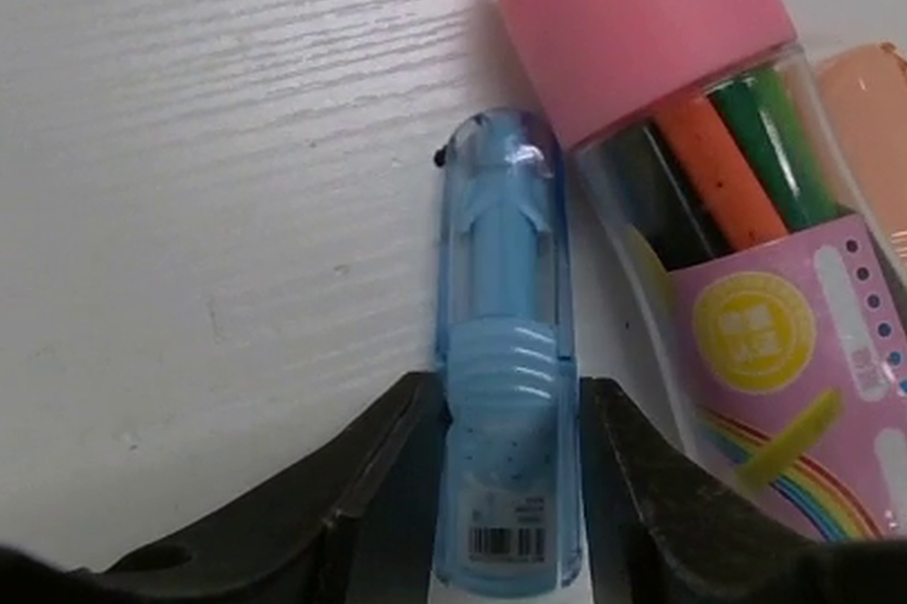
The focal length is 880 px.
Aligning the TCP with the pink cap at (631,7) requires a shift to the right.
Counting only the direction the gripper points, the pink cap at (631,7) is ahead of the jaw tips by 1.3 inches.
